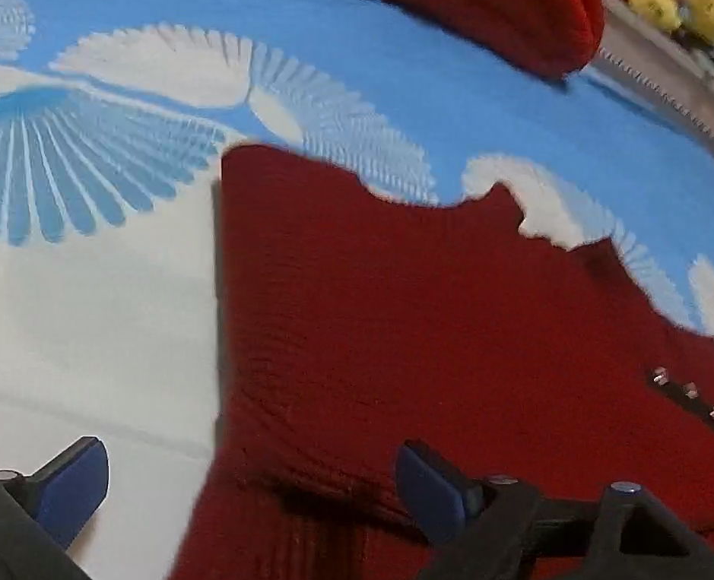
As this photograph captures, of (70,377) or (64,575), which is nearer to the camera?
(64,575)

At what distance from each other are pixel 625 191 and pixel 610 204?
72 mm

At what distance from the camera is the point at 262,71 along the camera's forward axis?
411 millimetres

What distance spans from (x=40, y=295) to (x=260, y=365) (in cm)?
10.0

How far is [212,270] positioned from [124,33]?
239mm

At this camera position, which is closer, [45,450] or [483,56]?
[45,450]

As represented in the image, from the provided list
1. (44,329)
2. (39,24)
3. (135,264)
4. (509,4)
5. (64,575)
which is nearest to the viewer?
(64,575)

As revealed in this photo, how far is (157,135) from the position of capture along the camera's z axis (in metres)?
0.310

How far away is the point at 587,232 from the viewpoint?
0.479 meters

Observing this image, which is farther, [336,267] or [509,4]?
[509,4]

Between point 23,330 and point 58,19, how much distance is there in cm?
29.0

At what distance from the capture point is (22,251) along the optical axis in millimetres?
219

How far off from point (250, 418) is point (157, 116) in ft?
0.715

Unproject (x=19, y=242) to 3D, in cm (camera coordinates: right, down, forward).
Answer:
(-15.1, -2.3, 22.1)

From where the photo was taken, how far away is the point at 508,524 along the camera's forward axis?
8.7cm

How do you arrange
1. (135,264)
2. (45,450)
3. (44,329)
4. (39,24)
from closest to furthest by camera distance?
1. (45,450)
2. (44,329)
3. (135,264)
4. (39,24)

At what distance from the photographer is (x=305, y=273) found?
24.6cm

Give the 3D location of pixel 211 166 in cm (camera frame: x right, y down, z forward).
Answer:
(-8.2, -7.2, 31.2)

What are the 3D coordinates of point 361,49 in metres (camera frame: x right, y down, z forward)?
(0.011, -0.238, 0.524)

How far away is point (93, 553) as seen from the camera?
0.525 ft

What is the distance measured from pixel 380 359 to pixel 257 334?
0.165 ft

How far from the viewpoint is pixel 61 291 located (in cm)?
21.7

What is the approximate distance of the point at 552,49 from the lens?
2.304 feet
